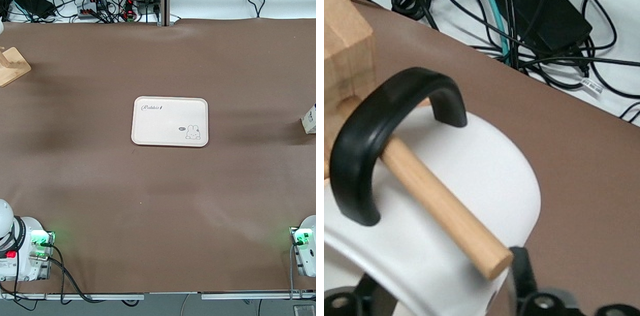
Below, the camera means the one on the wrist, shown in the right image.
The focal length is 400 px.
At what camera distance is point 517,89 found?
51.9 cm

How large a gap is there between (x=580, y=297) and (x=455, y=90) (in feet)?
1.219

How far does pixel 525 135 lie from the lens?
501 millimetres

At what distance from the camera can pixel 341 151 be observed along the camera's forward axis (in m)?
0.118

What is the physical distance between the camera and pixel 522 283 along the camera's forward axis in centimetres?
13.5

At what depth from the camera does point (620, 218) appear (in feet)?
1.617

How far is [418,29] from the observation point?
513 mm

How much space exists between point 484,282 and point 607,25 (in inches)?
22.01

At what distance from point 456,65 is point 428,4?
0.091 meters

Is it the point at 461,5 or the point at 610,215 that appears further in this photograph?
the point at 461,5

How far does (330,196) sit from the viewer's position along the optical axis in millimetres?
143

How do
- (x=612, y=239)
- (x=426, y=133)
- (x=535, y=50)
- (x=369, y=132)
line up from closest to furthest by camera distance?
1. (x=369, y=132)
2. (x=426, y=133)
3. (x=612, y=239)
4. (x=535, y=50)

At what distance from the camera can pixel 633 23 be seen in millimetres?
618

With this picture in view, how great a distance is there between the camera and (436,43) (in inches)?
20.13

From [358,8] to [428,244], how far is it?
0.457m

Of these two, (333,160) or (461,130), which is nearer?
(333,160)

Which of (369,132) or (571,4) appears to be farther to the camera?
(571,4)

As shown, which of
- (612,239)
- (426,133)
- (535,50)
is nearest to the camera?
(426,133)

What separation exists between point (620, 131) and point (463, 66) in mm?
226

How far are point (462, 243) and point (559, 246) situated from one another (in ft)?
1.223

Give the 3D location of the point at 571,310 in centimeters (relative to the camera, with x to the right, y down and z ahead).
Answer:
(2.7, 4.5, 12.2)

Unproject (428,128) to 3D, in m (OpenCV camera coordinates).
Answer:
(-0.021, -0.012, 0.161)

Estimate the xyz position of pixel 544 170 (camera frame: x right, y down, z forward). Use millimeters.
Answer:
(76, 14, 492)
